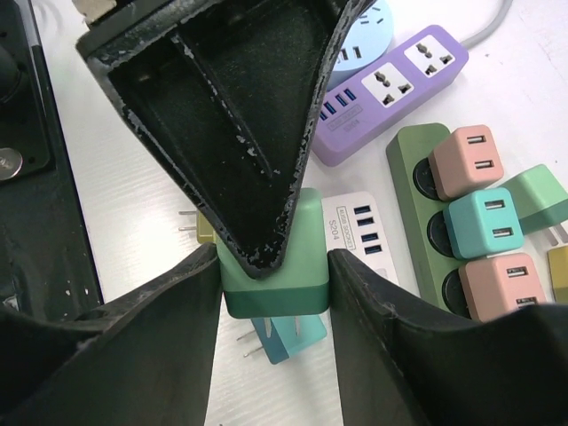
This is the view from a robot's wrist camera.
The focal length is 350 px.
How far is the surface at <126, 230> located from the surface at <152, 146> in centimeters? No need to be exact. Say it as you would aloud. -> Twenty-two centimetres
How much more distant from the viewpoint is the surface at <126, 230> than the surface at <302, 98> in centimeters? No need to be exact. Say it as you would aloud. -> Nineteen centimetres
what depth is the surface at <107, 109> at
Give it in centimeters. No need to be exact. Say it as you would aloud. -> Thirty-two centimetres
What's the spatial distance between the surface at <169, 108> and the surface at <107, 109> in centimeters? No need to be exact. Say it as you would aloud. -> Twenty-seven centimetres
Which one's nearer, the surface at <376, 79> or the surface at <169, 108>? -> The surface at <169, 108>
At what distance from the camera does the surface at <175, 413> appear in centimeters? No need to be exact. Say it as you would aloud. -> Eight centimetres
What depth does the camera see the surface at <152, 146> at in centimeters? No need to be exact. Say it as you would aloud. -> Nine centimetres
